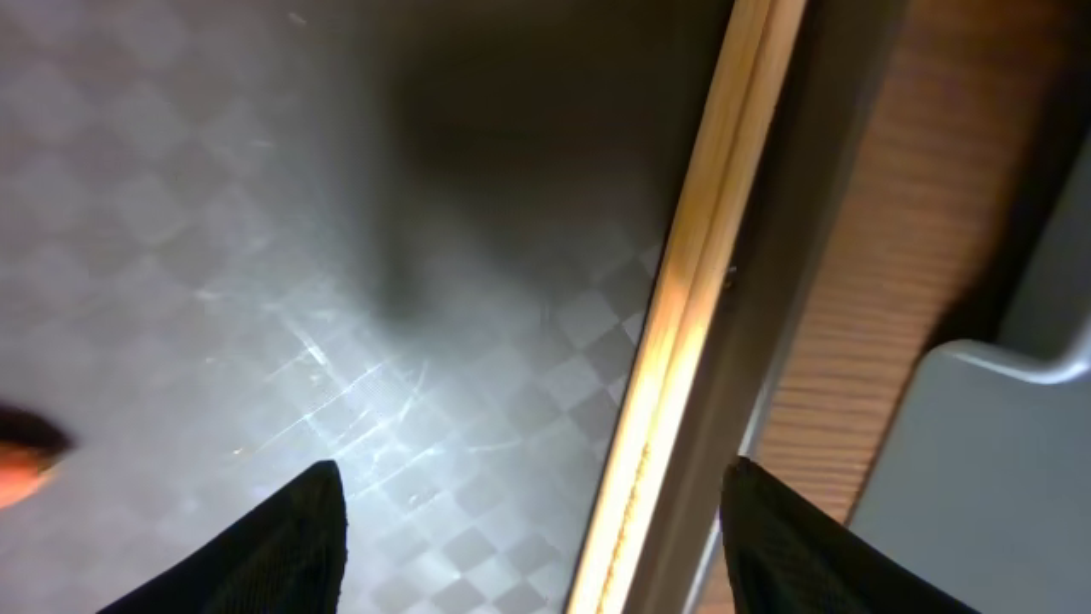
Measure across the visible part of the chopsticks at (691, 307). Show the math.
Physical span ≈ 1.5 cm
Endpoints: (652, 297), (713, 314)
Apparent span = √((713 - 652)² + (314 - 297)²) = 63 px
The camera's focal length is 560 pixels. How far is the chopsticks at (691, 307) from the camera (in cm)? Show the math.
Depth = focal length × physical span / apparent span = 560 × 1.5 / 63 = 13.3 cm
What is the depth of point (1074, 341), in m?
0.120
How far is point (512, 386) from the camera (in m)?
0.136
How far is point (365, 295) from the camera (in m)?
0.125
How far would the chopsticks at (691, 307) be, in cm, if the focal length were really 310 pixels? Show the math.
Depth = focal length × physical span / apparent span = 310 × 1.5 / 63 = 7.4 cm
